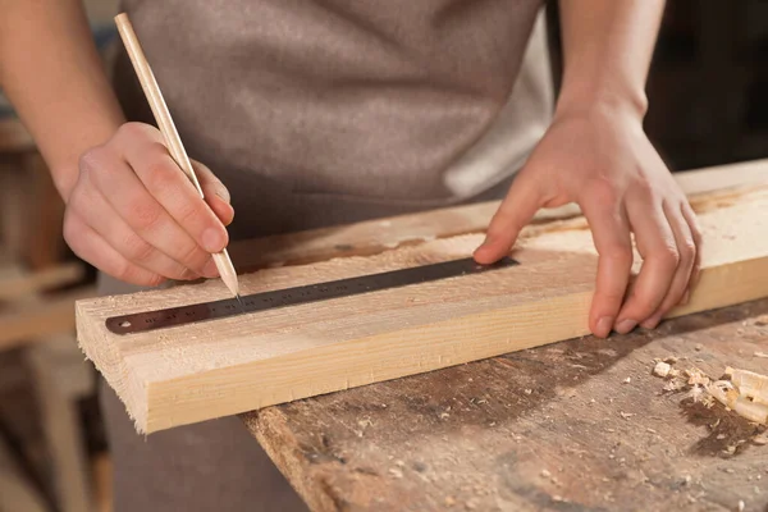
The actual distance between the metal ruler seen at column 297, row 296 and the wooden pencil seen at column 169, row 131 is close to five inches.
The length of the wooden pencil seen at column 169, row 131 is about seven inches.
